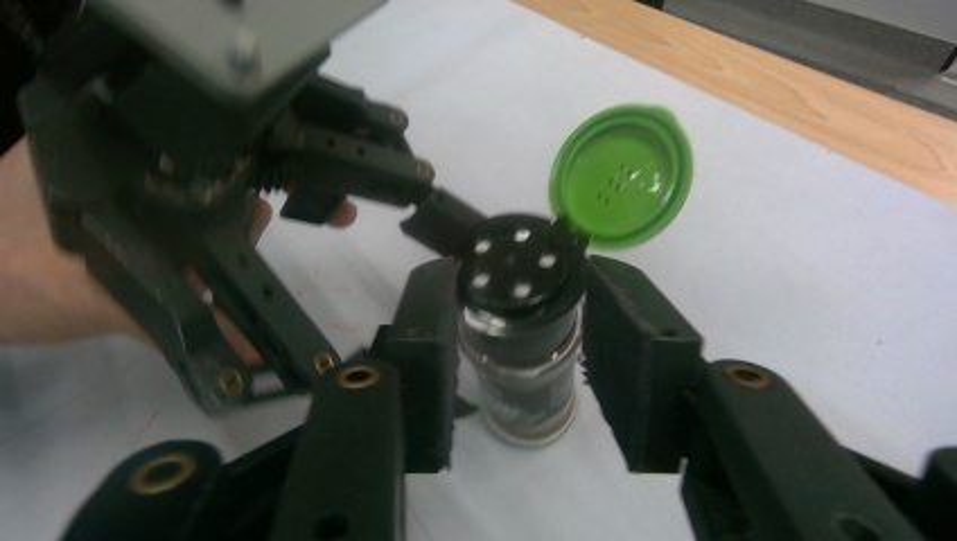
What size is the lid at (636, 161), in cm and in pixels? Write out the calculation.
True size ~ 3.7 cm
Edge pixels: (574, 224), (676, 122)
Apparent size = sqrt((676 - 574)**2 + (224 - 122)**2) = 144 px
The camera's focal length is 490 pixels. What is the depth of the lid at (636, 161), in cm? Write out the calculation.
Distance from the camera = focal length * true size / apparent size = 490 * 3.7 / 144 = 12.6 cm
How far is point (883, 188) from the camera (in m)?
0.26
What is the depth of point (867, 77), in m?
1.24
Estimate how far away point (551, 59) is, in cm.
36.8
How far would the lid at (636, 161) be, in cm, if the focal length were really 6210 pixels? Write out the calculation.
Distance from the camera = focal length * true size / apparent size = 6210 * 3.7 / 144 = 159.6 cm
